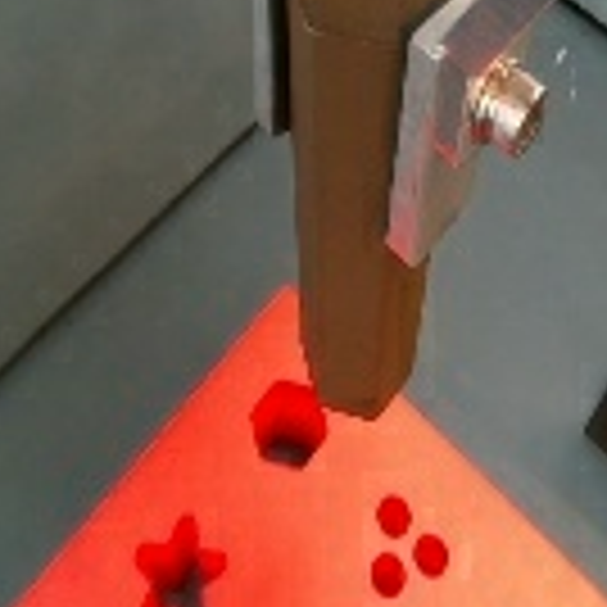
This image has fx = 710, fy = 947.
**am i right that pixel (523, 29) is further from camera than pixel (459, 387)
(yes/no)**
No

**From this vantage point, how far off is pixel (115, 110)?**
0.409 meters

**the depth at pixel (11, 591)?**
0.340 meters

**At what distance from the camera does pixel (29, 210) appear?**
0.384 meters

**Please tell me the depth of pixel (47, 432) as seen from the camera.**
0.375 meters

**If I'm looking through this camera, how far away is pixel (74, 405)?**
0.383 meters

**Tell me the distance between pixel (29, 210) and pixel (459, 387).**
0.247 meters

